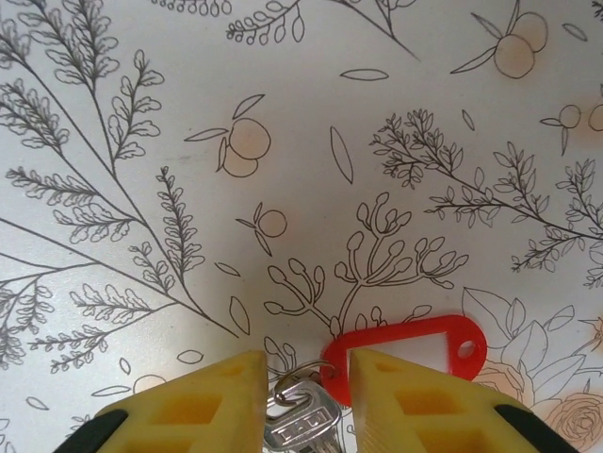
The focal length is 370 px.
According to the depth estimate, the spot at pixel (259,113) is eight centimetres from the camera.
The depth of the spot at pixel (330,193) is nine centimetres.
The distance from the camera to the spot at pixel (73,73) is seven centimetres.
